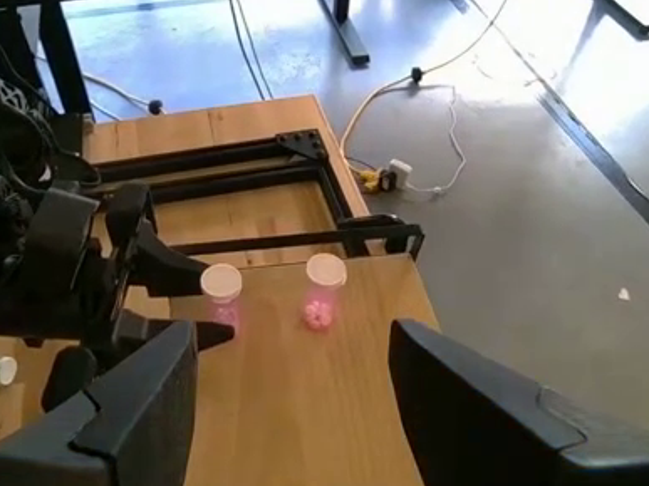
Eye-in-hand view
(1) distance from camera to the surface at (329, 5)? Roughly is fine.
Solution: 278 cm
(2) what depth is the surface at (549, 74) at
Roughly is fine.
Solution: 250 cm
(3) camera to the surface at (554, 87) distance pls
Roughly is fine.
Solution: 244 cm
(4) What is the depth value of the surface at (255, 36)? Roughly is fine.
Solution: 260 cm
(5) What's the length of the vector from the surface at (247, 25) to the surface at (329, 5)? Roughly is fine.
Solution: 44 cm
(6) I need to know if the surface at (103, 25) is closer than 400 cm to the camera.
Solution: yes
